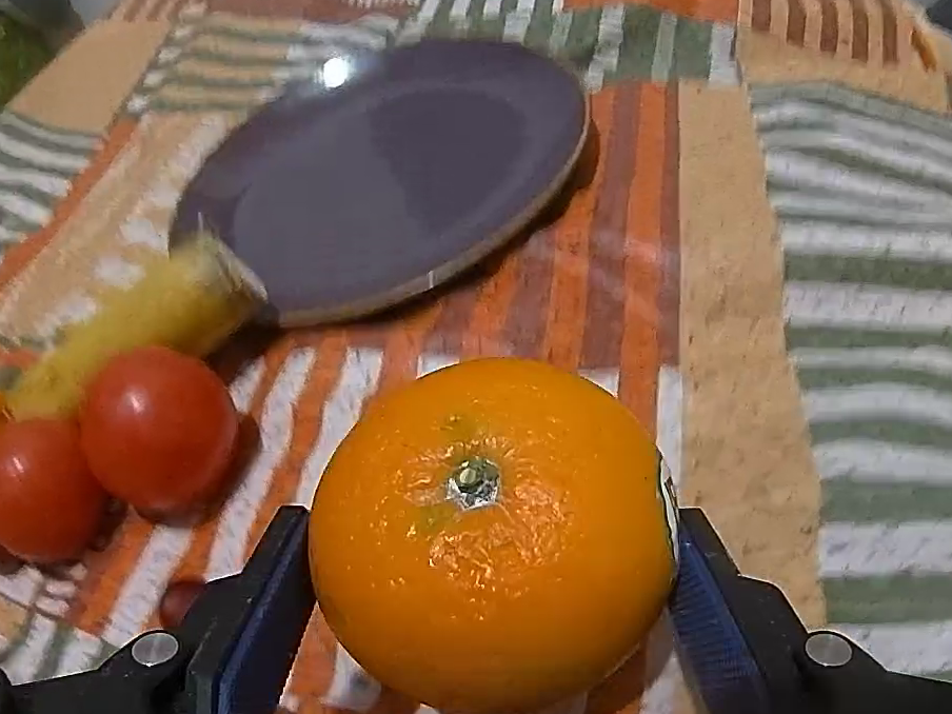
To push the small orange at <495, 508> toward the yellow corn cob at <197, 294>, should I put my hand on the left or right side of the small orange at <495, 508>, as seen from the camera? right
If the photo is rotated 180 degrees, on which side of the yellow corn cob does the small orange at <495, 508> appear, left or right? left
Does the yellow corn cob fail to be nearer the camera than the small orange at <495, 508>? yes
